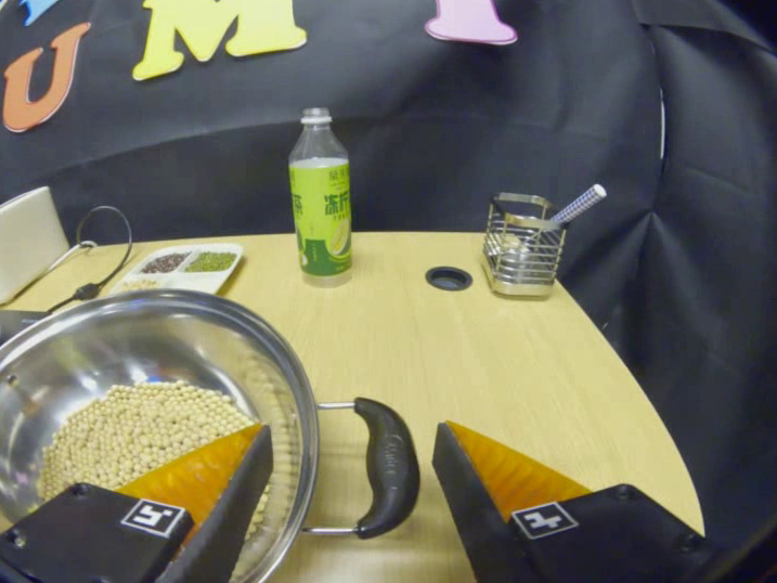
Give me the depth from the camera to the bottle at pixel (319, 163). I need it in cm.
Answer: 32.0 cm
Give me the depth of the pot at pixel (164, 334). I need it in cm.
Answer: 24.8 cm
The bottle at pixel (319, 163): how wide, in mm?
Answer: 59 mm
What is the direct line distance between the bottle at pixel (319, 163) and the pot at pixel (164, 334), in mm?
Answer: 228 mm
